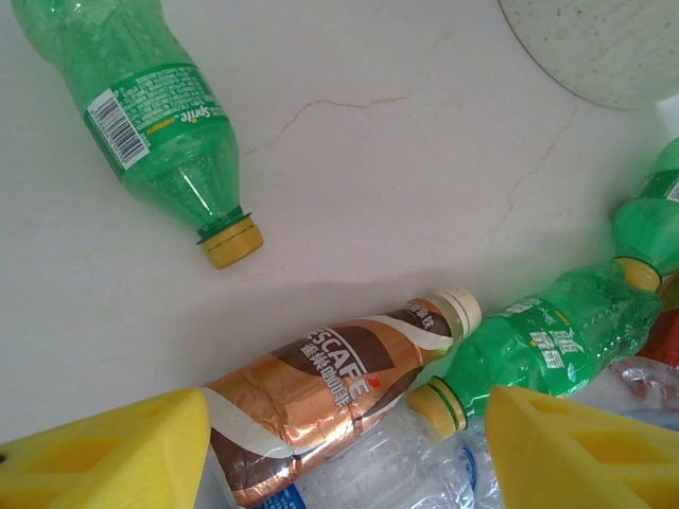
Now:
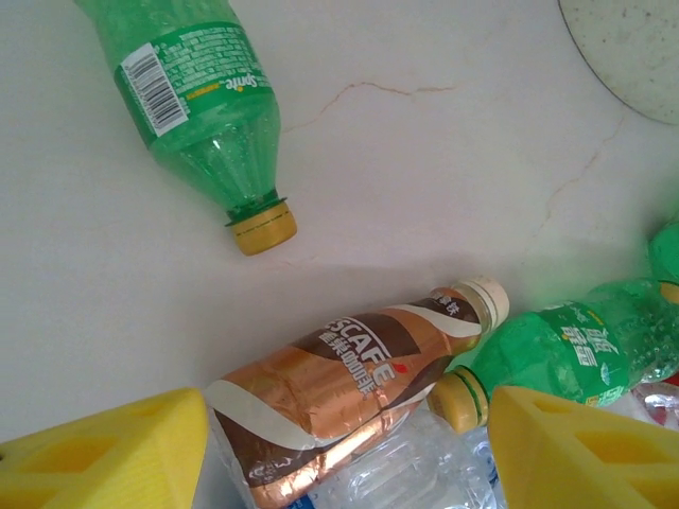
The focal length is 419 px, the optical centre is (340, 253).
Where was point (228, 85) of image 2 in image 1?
[183, 118]
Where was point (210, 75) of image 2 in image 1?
[166, 111]
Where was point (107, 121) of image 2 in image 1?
[85, 159]
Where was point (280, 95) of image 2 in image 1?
[237, 121]
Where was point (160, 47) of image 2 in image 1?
[119, 91]
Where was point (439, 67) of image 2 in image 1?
[390, 79]
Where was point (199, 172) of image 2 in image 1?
[166, 197]
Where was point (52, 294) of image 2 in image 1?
[46, 319]
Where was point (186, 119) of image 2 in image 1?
[148, 151]
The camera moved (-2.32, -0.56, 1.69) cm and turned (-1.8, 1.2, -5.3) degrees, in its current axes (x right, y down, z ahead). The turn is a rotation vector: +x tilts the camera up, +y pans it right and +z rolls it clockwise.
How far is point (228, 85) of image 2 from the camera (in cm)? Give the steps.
In image 1: (183, 118)
Lens distortion: small
Corrected for the turn = (183, 118) rotated by (1.8, -1.2, 5.3) degrees = (185, 88)
Disparity in x = 185 - 228 = -43 px
Pixels from centre = 185 - 340 = -155 px
Depth = (focal length * move right - pixels from centre * move ahead) / disparity = (419 * (-2.32) - (-155) * 1.69) / (-43) = (-972.08 - (-261.95)) / (-43) = -710.13 / (-43) = 16.5 cm
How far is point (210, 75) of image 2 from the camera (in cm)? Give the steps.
In image 1: (166, 111)
Lens distortion: small
Corrected for the turn = (166, 111) rotated by (1.8, -1.2, 5.3) degrees = (168, 79)
Disparity in x = 168 - 210 = -42 px
Pixels from centre = 168 - 340 = -172 px
Depth = (focal length * move right - pixels from centre * move ahead) / disparity = (419 * (-2.32) - (-172) * 1.69) / (-42) = (-972.08 - (-290.68)) / (-42) = -681.4 / (-42) = 16.2 cm
